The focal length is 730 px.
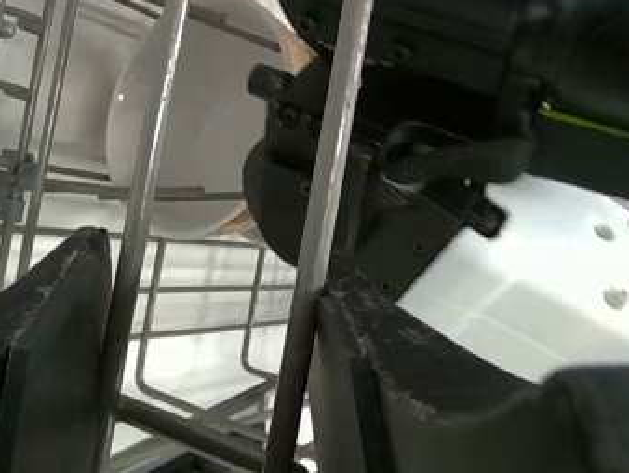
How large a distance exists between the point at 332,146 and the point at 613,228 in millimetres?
136

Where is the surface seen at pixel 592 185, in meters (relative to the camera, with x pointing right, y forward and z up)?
(0.072, 0.198, 0.014)

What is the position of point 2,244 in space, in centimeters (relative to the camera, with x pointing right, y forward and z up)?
(-14.2, 32.0, -0.4)

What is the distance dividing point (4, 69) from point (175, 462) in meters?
0.287

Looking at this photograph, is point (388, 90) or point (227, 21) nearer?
point (388, 90)

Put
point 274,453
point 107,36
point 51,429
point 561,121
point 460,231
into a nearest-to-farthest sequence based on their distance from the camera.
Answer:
point 51,429
point 274,453
point 561,121
point 460,231
point 107,36

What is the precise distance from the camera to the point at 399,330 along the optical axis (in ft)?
0.320

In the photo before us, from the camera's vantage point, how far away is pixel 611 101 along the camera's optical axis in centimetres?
17.6

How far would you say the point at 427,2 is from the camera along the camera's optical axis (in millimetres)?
175

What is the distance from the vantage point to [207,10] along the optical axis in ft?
1.077

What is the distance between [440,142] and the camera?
204 mm

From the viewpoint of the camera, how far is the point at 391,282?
8.87 inches

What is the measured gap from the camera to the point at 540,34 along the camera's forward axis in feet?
0.557

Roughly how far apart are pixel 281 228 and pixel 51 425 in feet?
0.454

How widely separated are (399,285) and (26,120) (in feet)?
0.652

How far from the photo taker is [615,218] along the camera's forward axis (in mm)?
233

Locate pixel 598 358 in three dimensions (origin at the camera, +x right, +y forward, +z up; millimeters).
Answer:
(82, 224, -35)

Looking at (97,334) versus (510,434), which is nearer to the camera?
(510,434)

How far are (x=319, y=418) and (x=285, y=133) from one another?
4.05 inches

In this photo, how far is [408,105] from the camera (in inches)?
8.14

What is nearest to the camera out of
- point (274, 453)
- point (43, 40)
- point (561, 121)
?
point (274, 453)

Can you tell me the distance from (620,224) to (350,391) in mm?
166

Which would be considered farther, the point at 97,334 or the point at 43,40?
the point at 43,40
